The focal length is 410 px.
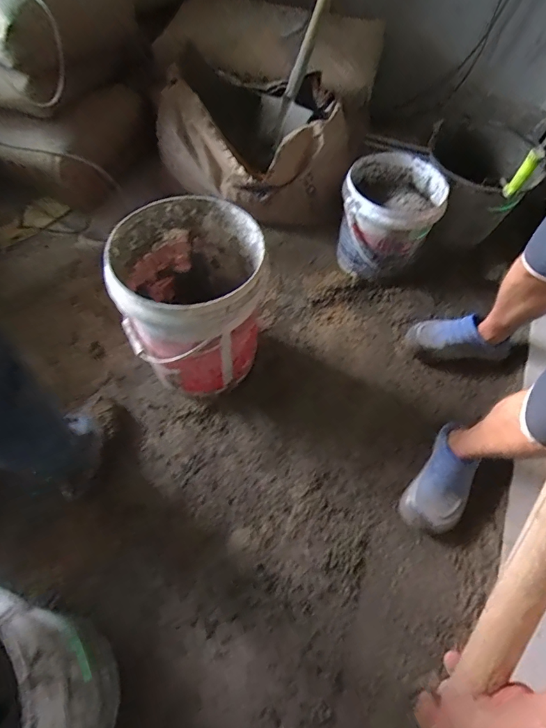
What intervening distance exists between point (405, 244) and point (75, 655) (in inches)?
42.18

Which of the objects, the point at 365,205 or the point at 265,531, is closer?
the point at 265,531

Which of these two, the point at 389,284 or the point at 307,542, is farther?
the point at 389,284

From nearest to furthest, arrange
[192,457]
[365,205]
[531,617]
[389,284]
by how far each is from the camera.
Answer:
[531,617] → [192,457] → [365,205] → [389,284]

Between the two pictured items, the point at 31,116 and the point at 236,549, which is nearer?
the point at 236,549

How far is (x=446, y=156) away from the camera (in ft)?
5.115

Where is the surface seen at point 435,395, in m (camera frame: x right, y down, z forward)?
(0.401, 0.076, 1.007)

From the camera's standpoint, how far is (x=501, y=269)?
1.254 metres

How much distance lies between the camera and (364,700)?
2.243 feet

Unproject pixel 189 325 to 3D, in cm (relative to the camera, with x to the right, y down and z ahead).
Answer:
(-14.3, -6.6, 70.2)

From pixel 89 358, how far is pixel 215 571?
580 millimetres

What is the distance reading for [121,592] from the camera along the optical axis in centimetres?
77.0

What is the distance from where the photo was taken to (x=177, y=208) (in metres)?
0.824

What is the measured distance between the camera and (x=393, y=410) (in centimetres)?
98.2

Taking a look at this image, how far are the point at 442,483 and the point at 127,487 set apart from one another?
641 millimetres

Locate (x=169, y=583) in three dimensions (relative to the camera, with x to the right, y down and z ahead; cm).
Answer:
(-19.1, 40.5, 75.2)

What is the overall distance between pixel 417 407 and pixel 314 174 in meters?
0.678

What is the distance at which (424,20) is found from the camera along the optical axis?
51.58 inches

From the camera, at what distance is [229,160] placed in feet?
3.405

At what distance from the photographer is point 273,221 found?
1.225 metres

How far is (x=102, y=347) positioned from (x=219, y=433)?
38.0cm

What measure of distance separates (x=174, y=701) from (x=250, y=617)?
0.172m

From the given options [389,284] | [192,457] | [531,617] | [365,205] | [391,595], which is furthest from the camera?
[389,284]
